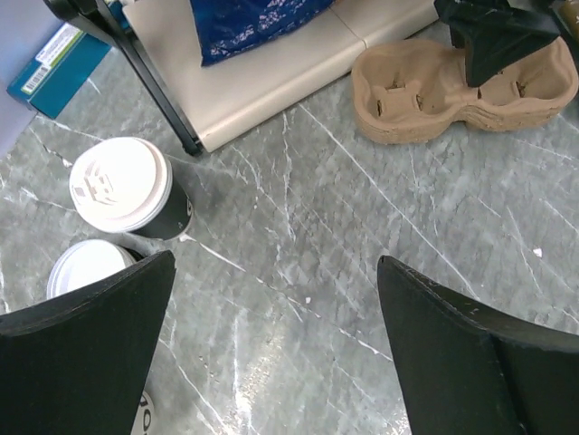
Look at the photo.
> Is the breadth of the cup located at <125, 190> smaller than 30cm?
Yep
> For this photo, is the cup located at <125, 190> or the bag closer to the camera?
The cup
